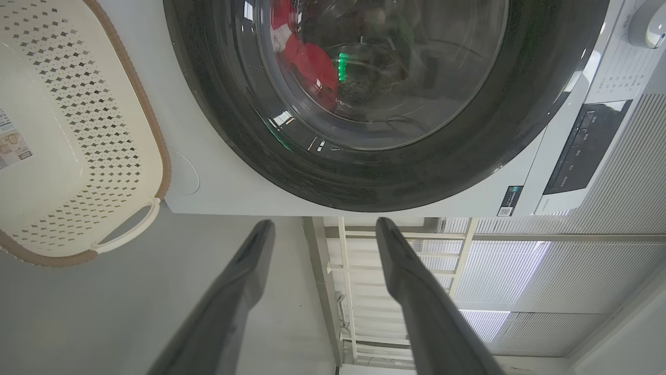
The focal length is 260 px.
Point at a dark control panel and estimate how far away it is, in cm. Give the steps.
Location: (588, 148)
Edges: (560, 192), (608, 102)
Apparent size = sqrt((608 - 560)^2 + (192 - 102)^2) = 102 px
Real size ≈ 13.8 cm
Depth = focal length * real size / apparent size = 260 * 13.8 / 102 = 35.2 cm
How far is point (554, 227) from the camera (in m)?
1.532
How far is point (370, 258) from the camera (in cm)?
174.7
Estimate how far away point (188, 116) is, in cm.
41.8
